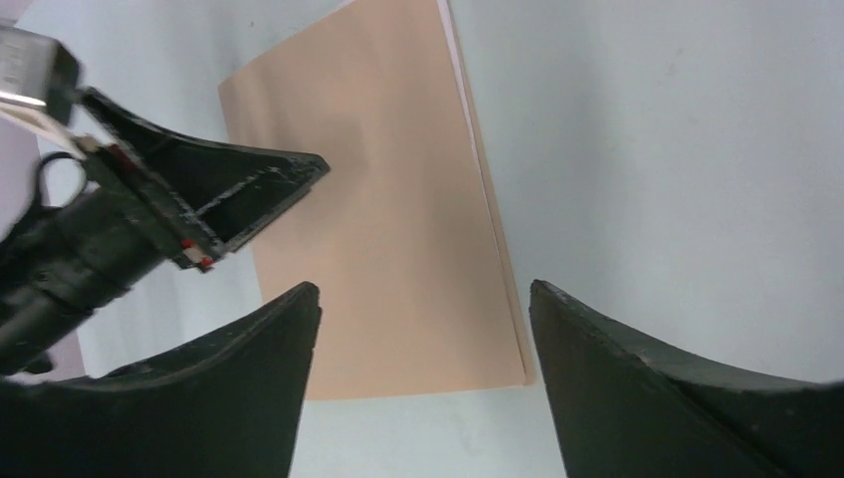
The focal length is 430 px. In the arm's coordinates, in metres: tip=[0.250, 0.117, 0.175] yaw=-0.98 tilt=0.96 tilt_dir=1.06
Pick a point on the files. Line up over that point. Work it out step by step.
Files: at (456, 50)
Spot straight below the gripper: (553, 253)
Offset right in the picture ≈ -0.070 m
Offset up in the picture ≈ 0.142 m
Picture right, in the arm's axes = (cos(yaw), sin(yaw)) = (cos(-0.98), sin(-0.98)) = (0.557, -0.830)
Picture up, in the arm's axes = (-sin(yaw), cos(yaw)) = (0.830, 0.557)
Move = offset right × picture right + offset up × picture up = -0.070 × (0.557, -0.830) + 0.142 × (0.830, 0.557) = (0.079, 0.137) m
Target = tip + move = (0.250, 0.117) + (0.079, 0.137) = (0.329, 0.254) m
Length of the move = √(0.079² + 0.137²) = 0.158 m
Already lined up (within 0.02 m)? 0.158 ≥ 0.02, so no
